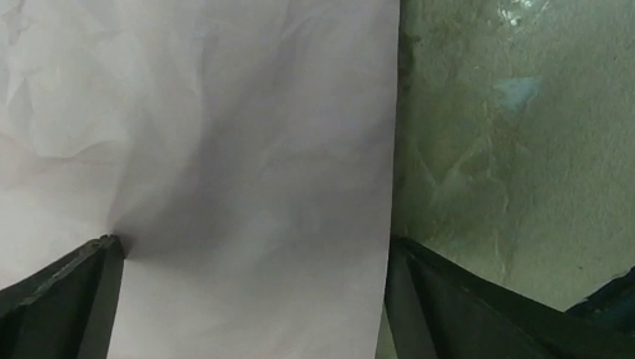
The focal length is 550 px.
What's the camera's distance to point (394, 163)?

Close to 14.5 cm.

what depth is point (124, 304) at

Estimated at 16.9 cm.

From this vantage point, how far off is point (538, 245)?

I'd estimate 15.5 cm.

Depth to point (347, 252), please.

It's roughly 15.7 cm from the lens.

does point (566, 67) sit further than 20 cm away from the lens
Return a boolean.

false

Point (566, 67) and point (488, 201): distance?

~3.9 cm

